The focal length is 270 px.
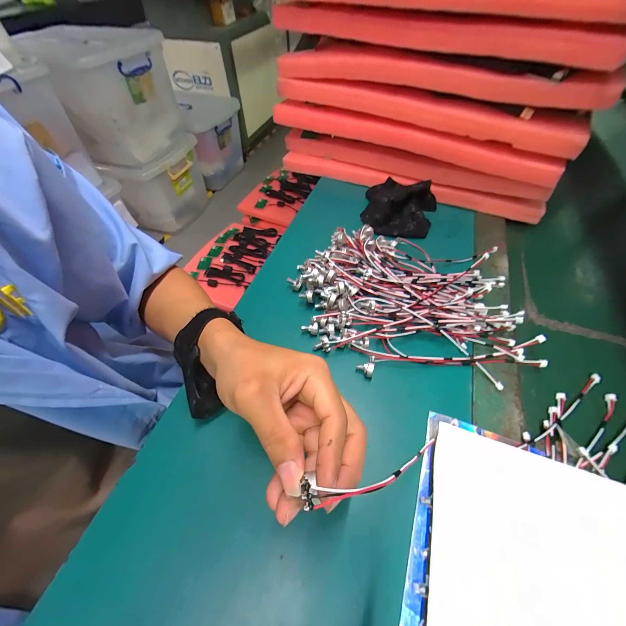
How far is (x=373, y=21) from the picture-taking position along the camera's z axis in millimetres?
372

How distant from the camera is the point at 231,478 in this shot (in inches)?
12.50

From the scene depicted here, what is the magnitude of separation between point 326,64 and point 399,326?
0.470m

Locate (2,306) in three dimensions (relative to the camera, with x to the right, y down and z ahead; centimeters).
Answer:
(-20.3, -0.4, 17.6)

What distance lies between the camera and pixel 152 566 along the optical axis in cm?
25.1

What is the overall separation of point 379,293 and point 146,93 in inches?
57.58

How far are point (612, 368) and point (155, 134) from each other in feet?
5.435

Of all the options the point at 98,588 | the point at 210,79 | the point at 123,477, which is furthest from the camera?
the point at 210,79

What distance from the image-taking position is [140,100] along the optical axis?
1.147 metres

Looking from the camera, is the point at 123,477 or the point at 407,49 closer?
the point at 123,477

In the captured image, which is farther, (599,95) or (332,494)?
(599,95)

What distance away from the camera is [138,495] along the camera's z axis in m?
0.281

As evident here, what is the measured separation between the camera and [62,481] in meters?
0.233

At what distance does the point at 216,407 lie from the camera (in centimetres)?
26.9

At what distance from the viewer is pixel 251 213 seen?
1.168 metres

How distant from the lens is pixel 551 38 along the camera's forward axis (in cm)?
30.3

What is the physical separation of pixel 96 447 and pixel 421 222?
502 mm

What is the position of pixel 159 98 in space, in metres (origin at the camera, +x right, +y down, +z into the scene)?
(-0.691, -0.963, 1.205)

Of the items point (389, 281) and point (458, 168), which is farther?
point (458, 168)

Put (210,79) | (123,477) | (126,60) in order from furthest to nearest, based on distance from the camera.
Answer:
(210,79)
(126,60)
(123,477)

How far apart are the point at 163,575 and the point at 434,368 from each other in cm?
33.9

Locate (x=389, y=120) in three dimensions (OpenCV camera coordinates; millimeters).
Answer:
(126, -315, 440)
